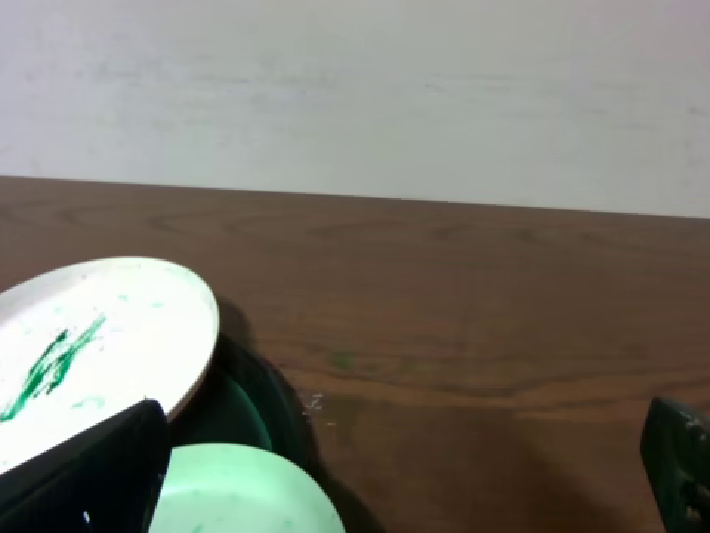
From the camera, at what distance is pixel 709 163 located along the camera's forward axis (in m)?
0.524

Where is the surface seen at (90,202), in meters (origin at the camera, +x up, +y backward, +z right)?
(0.079, -0.615, -0.321)

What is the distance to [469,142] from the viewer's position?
22.00 inches

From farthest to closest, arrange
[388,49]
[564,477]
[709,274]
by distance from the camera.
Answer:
[388,49] → [709,274] → [564,477]

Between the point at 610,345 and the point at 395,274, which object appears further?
the point at 395,274

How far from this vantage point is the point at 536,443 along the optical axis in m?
0.287

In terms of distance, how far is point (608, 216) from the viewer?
56.2 cm

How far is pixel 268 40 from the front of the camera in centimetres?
53.9

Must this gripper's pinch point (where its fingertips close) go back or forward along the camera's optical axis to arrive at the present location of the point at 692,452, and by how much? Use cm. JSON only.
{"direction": "back", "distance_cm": 2.0}

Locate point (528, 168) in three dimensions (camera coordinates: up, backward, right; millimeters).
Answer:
(119, -562, 210)

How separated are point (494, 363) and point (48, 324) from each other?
12.81 inches

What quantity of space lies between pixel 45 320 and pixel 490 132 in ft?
1.531

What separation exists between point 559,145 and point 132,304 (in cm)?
47.2

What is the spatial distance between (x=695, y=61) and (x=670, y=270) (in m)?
0.227

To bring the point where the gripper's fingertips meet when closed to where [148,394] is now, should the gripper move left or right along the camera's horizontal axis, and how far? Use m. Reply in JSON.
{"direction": "left", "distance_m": 0.137}

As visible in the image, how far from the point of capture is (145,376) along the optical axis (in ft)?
1.070

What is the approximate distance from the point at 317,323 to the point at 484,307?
0.474 feet

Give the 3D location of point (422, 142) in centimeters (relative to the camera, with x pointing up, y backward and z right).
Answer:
(14.7, -56.8, 8.1)

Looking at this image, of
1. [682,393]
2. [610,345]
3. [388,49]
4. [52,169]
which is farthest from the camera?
[52,169]

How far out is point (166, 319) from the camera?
0.360 metres

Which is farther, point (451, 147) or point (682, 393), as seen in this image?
point (451, 147)

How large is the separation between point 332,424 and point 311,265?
19.9cm

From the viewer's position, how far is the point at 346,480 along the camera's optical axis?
0.272m

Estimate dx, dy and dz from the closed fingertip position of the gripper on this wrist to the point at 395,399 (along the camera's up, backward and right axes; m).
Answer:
(-0.055, -0.229, 0.020)

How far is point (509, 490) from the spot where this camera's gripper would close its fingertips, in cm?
20.5

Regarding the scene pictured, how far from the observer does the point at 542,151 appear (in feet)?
1.806

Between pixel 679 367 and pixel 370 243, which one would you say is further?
pixel 370 243
